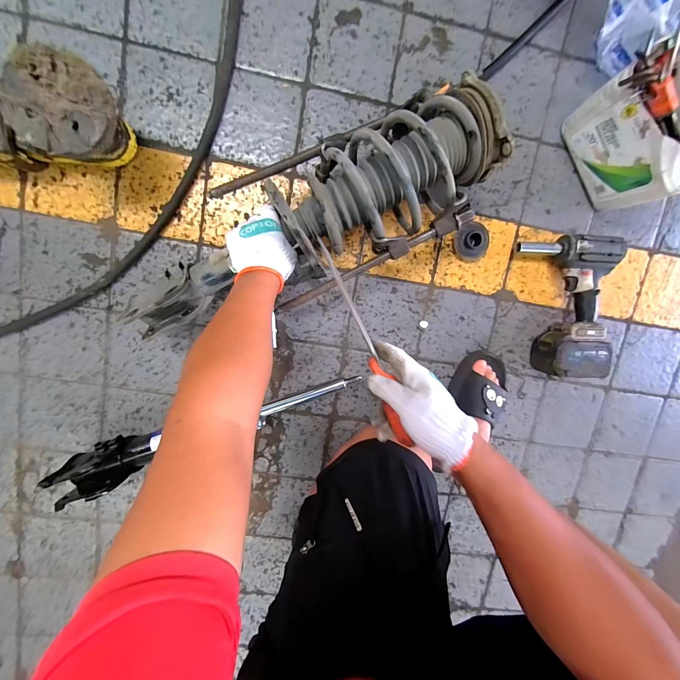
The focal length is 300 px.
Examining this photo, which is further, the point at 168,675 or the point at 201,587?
the point at 201,587

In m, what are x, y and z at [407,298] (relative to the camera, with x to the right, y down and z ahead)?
(0.140, -0.085, 0.619)

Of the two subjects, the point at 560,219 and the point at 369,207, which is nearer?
the point at 369,207

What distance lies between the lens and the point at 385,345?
393mm

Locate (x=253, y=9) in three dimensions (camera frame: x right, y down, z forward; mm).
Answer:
(-150, -572, 519)

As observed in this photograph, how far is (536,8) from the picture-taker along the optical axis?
1.847 feet

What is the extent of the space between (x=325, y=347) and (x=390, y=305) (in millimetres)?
161

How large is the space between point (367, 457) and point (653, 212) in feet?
2.63

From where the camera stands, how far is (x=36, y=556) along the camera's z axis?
0.67 metres

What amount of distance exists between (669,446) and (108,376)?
126.7 centimetres

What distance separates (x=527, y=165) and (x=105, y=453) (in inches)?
39.23

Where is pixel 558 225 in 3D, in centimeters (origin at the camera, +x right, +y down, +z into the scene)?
(45.7, -23.9, 62.8)

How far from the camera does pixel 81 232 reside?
0.55 metres

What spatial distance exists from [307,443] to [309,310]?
0.962ft

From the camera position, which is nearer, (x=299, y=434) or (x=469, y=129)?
(x=469, y=129)

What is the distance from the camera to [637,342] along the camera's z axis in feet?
2.20

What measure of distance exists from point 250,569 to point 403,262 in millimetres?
778

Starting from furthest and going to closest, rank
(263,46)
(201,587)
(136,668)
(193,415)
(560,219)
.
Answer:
(560,219), (263,46), (193,415), (201,587), (136,668)

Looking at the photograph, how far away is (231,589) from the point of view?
0.19m

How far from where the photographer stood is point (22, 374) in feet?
1.96

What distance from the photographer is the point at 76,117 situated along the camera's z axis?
0.40 meters

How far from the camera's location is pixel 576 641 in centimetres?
25.0

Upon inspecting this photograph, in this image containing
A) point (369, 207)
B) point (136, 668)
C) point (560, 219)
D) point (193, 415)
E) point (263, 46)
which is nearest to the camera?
point (136, 668)
